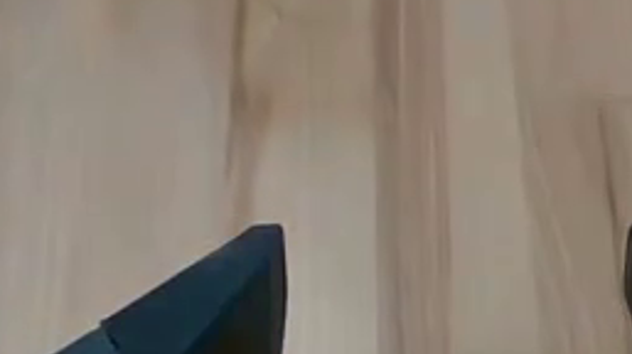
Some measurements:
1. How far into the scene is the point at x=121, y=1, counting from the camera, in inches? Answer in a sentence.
Relative to the camera, the point at x=121, y=1 sits at a depth of 11.2 in.
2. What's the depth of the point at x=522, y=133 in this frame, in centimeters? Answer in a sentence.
The estimated depth of the point at x=522, y=133 from the camera is 24.9 cm.
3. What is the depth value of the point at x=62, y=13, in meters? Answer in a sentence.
The point at x=62, y=13 sits 0.286 m from the camera.
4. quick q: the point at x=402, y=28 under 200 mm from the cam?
no
